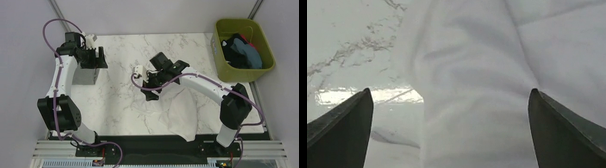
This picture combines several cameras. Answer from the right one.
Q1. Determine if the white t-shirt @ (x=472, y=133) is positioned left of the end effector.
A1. No

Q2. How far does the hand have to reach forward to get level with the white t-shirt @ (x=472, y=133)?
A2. 5.4cm

